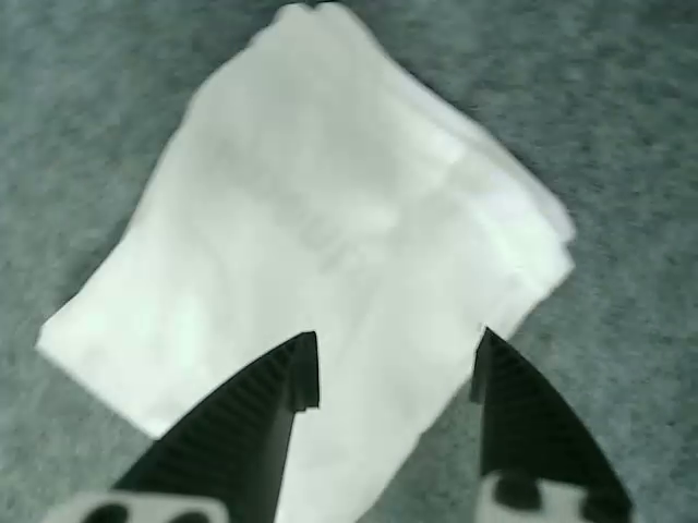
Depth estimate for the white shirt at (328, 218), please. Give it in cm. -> 20.4
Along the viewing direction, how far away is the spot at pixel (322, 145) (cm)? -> 19.7
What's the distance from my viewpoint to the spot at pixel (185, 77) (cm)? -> 20.3
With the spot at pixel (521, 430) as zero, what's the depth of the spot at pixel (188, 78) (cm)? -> 11.4
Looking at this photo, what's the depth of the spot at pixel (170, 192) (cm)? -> 21.1
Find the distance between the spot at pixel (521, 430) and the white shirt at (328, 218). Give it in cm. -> 13.1
